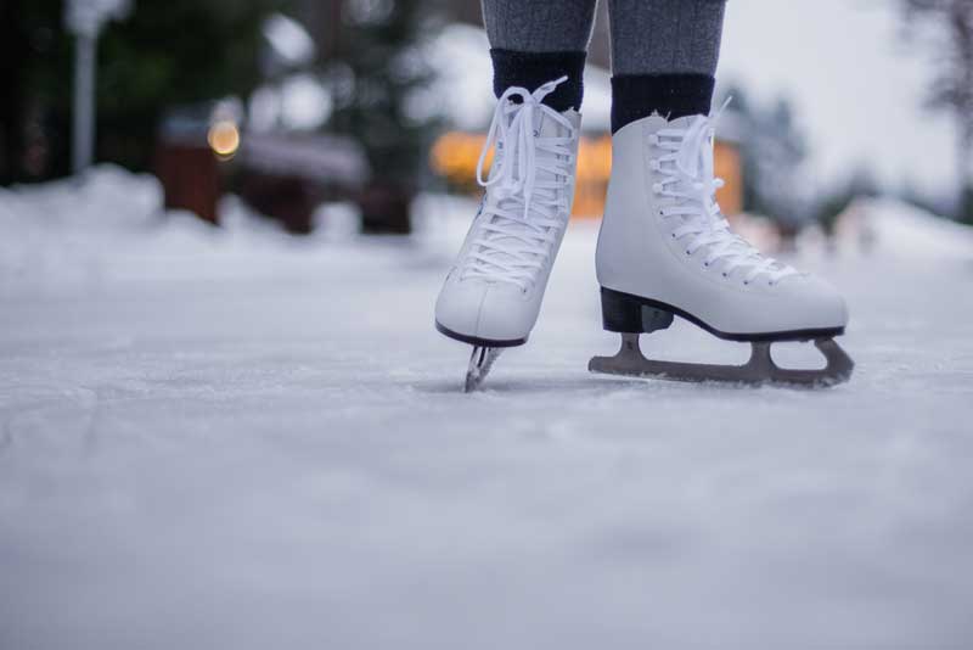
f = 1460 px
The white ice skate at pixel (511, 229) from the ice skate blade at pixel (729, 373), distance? about 0.8 ft
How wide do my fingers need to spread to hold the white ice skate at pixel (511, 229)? about 0.3 ft
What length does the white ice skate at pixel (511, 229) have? about 1.0 ft
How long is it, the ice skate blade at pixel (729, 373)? about 0.8 ft
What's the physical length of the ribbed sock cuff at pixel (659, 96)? about 0.3 ft
